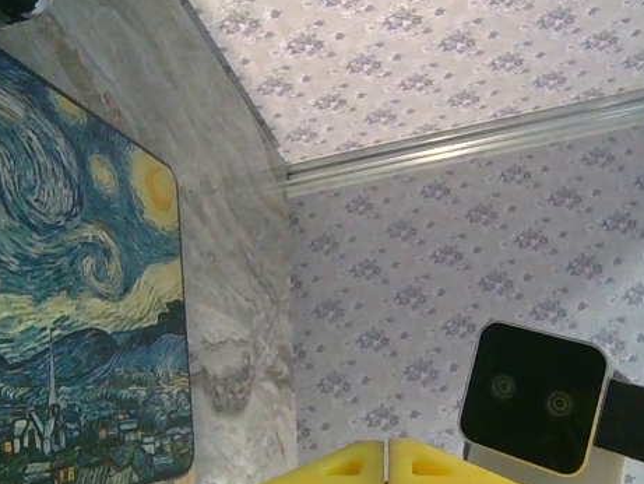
Query: Can you tell me whether the surface at (338, 266) or the surface at (530, 389) is closer to the camera?
Result: The surface at (530, 389).
Query: The surface at (119, 425): more than 20 inches from the lens or not? Return a boolean.
Result: False
Query: How much is the distance from the surface at (530, 389) to the surface at (238, 424)? Report lengths in inches.
Result: 16.9 inches.
Query: Need depth of the surface at (558, 193) from the camera. Report lengths in inches.
Result: 32.1 inches.
Query: How far does the surface at (328, 140) lie from the point of view of this shot? Report lengths in inches.
Result: 34.8 inches.
